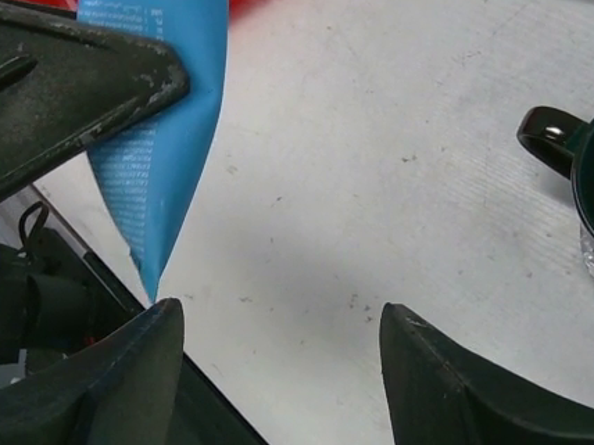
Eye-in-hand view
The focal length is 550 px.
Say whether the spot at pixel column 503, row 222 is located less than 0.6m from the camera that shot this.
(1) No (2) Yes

(2)

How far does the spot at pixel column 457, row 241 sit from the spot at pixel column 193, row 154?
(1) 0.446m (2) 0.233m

(2)

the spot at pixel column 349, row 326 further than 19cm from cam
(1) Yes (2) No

(1)

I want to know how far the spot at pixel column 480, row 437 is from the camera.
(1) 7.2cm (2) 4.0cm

(1)

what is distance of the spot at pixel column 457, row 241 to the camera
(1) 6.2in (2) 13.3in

(2)

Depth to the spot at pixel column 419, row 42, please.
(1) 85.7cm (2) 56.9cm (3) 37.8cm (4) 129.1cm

(3)

